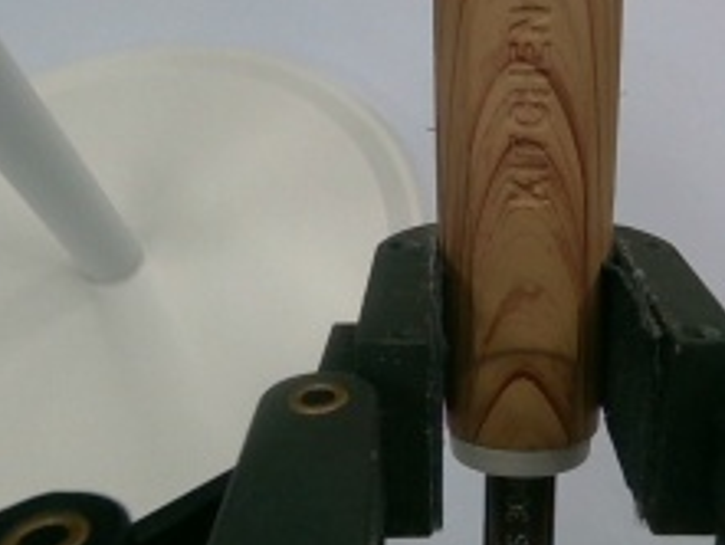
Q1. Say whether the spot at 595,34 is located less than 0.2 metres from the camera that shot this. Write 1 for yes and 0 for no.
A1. 1

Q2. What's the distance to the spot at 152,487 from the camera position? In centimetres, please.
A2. 21.7

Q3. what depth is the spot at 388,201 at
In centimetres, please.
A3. 25.6

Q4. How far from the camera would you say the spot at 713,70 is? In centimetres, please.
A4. 28.2

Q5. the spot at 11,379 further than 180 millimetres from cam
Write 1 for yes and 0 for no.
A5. 1

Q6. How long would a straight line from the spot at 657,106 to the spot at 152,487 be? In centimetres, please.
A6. 22.8

